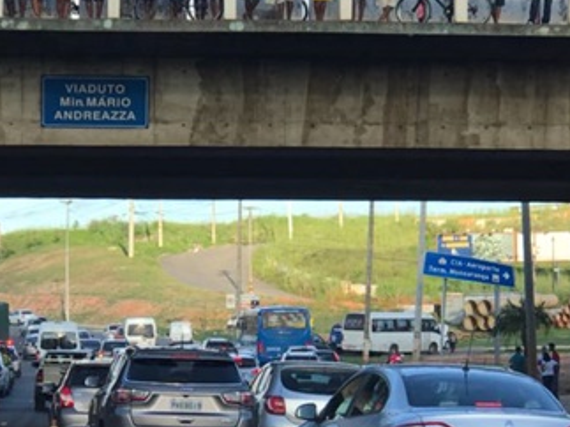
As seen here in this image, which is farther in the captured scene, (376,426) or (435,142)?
(435,142)

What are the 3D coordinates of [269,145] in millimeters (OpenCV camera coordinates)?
(-287, -1225, 33834)

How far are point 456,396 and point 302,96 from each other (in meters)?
17.8

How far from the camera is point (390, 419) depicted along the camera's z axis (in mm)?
15994

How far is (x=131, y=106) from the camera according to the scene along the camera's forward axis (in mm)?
33569

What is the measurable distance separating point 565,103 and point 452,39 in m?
3.07

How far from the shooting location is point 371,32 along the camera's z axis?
31786 mm

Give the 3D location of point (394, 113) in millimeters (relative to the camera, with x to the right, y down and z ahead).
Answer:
(1978, -1803, 33985)

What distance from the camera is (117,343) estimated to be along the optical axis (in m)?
67.6

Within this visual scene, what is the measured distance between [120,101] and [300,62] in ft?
10.8

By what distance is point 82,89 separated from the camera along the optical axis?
1319 inches

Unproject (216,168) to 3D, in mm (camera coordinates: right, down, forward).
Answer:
(-1500, -980, 40837)

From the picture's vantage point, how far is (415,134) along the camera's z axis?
3408 cm

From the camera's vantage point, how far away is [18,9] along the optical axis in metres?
31.5

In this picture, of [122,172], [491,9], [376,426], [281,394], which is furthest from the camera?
[122,172]

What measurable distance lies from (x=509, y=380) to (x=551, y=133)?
17.8 m

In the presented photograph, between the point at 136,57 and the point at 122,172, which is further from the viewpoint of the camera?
the point at 122,172

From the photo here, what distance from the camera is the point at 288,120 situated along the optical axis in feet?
111

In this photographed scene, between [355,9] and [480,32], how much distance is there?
216cm

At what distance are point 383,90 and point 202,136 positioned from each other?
3385mm

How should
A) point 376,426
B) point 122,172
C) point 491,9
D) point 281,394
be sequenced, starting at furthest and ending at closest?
point 122,172, point 491,9, point 281,394, point 376,426

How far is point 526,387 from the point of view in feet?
54.7

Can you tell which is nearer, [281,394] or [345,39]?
[281,394]
